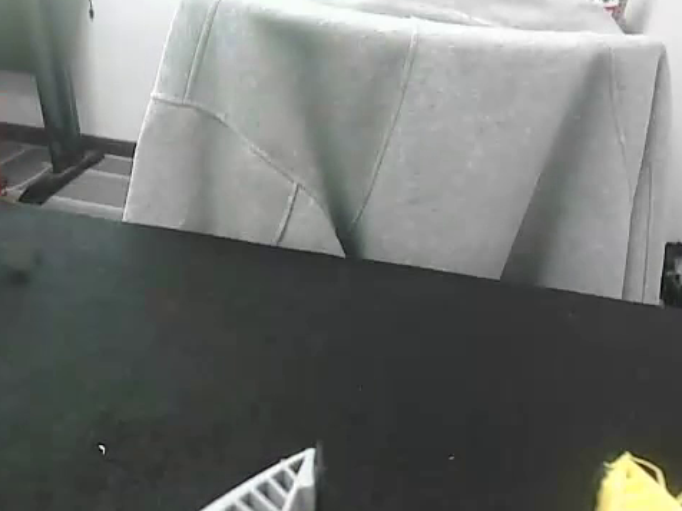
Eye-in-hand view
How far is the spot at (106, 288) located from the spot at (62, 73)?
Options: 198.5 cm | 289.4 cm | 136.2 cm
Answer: 198.5 cm
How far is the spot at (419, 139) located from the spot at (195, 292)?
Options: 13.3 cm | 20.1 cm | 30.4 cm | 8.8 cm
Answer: 30.4 cm
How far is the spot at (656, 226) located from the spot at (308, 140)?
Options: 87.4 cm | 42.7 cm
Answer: 42.7 cm
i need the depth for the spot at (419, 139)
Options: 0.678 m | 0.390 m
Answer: 0.678 m
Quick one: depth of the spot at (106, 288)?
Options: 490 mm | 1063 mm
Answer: 490 mm
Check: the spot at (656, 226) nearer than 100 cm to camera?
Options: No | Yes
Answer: Yes
